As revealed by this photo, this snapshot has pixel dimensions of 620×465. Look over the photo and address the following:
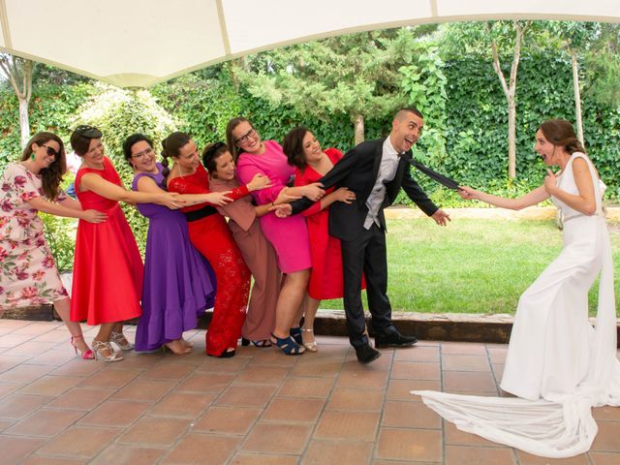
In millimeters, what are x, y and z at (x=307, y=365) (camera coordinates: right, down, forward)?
(-17, 918, 4332)

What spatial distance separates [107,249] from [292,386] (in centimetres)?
166

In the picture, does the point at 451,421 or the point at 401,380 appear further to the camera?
the point at 401,380

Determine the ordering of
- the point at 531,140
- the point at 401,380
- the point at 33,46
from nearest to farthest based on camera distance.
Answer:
the point at 401,380
the point at 33,46
the point at 531,140

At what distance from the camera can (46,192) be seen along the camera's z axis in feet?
14.9

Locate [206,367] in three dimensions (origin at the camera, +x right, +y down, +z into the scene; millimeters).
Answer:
(-716, 938, 4363)

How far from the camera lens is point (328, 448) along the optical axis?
10.2ft

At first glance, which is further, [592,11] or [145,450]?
[592,11]

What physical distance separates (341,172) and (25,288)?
244cm

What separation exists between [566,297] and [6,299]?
3.78m

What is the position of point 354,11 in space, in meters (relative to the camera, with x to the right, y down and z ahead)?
(0.33, -1.67, 4.74)

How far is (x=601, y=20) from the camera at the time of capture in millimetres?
4355

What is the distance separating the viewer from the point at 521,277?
21.7 ft

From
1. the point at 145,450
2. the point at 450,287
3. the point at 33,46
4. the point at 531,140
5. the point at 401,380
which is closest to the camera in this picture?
the point at 145,450

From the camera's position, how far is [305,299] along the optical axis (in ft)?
15.4

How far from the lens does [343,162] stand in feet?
13.7

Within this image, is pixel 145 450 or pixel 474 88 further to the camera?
pixel 474 88

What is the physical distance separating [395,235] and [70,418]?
6.23 metres

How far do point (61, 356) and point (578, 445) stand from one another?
3.58 meters

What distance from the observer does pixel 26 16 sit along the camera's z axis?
487 centimetres

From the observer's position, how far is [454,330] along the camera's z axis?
473cm

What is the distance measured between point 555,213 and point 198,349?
696 cm

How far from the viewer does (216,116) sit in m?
12.3
